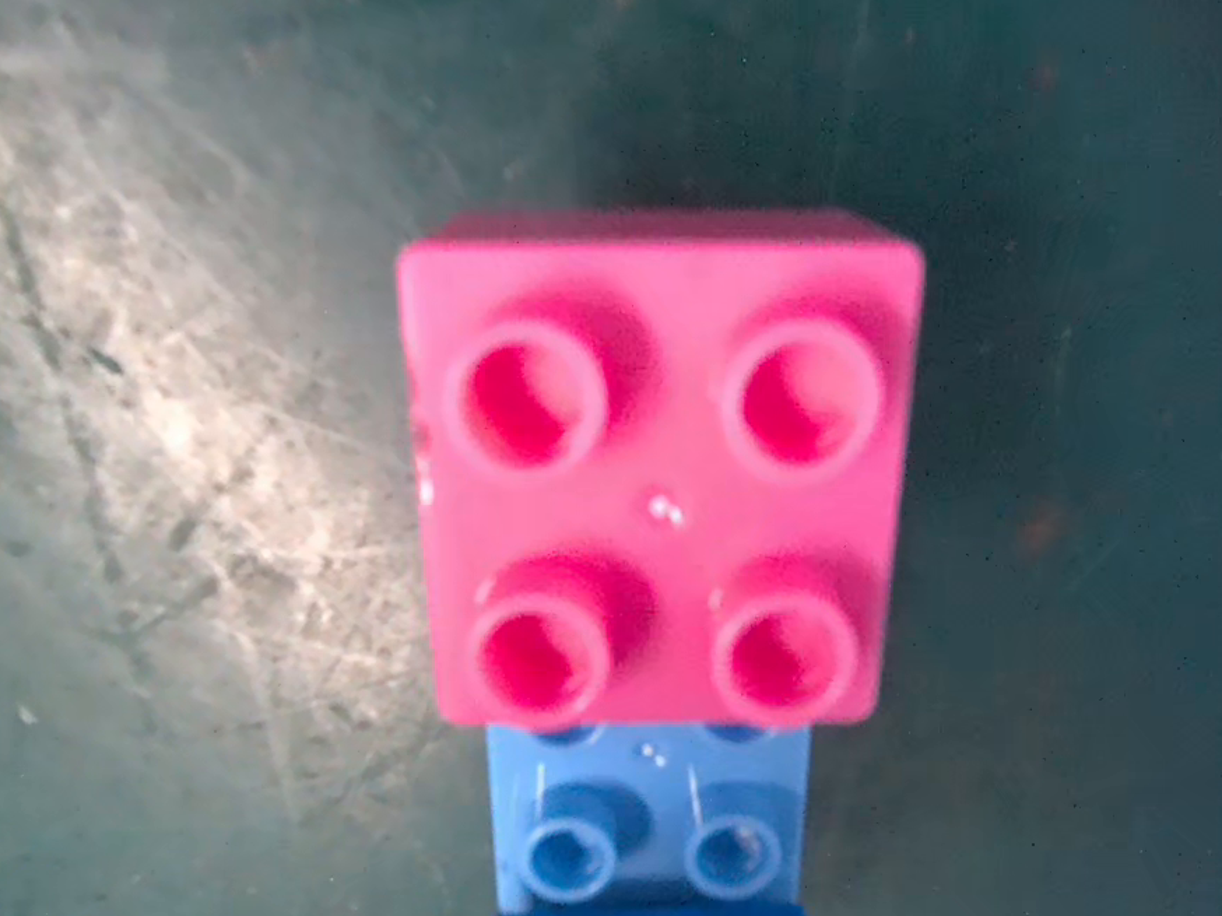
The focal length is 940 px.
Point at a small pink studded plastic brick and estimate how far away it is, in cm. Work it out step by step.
Location: (659, 367)
Edges: (417, 472), (902, 469)
Size in pixels = √((902 − 417)² + (472 − 469)²) = 485 px
Physical size ≈ 3.3 cm
Distance = focal length × physical size / size in pixels = 940 × 3.3 / 485 = 6.4 cm
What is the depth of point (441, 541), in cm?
6.5
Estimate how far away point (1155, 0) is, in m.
0.088
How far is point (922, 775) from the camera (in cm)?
11.9
